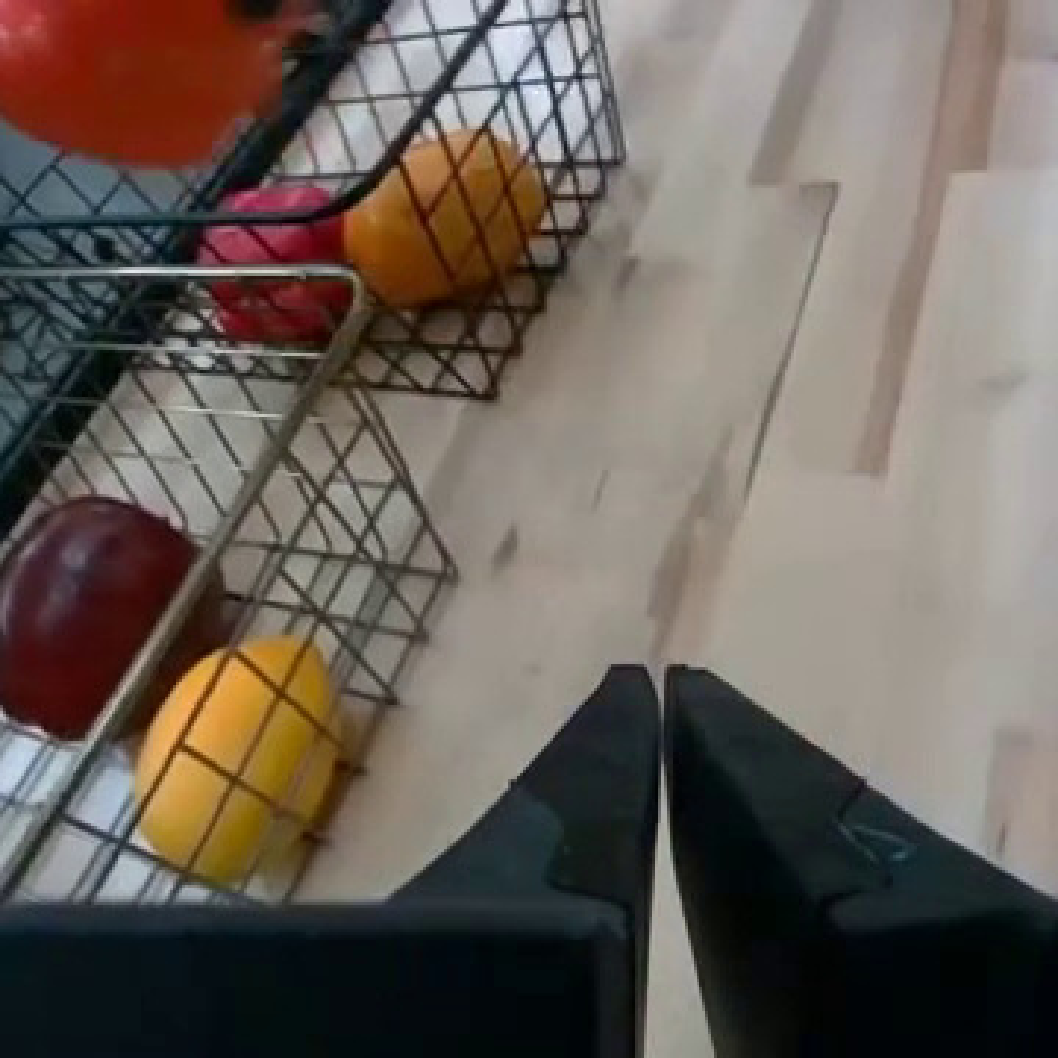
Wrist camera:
the yellow fruit located at (233, 730) - width: 55mm
range to the orange tomato located at (124, 77): 199mm
